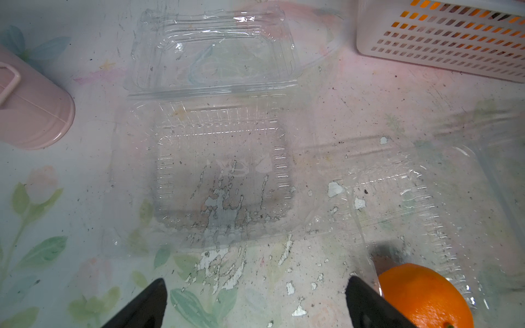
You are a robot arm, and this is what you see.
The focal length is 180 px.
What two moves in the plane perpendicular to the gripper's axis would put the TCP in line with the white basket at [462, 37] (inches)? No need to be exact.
10 inches to the right, then 5 inches up
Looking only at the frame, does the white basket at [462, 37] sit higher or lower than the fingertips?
higher
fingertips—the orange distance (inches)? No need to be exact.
7 inches
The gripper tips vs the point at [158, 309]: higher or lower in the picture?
higher
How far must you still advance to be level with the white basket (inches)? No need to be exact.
8 inches
